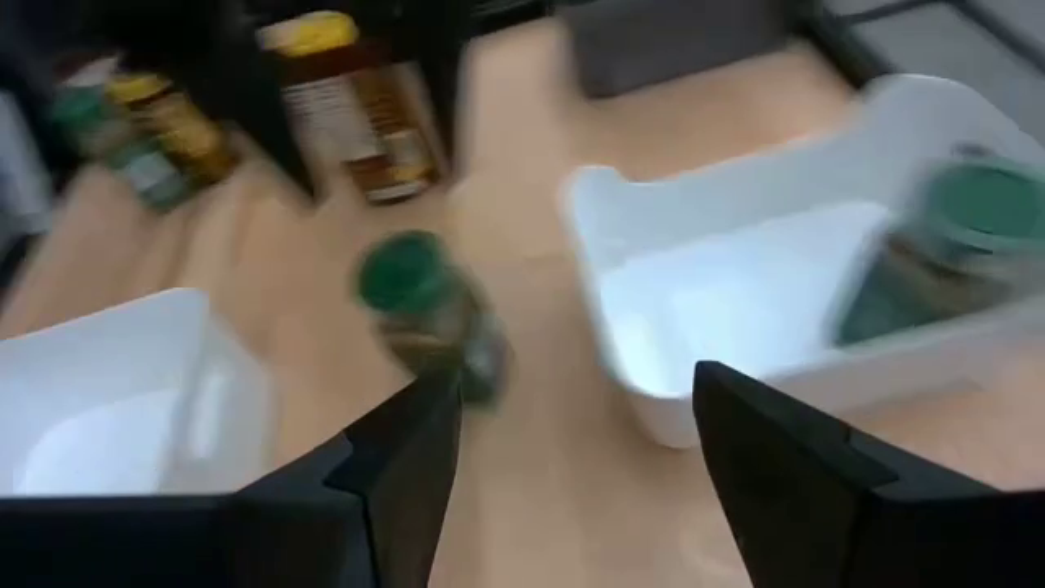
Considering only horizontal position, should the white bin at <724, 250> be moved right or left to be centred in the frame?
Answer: left
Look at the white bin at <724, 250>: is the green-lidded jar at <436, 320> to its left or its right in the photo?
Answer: left
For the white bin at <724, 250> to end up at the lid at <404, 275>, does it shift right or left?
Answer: left
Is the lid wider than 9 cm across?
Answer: no
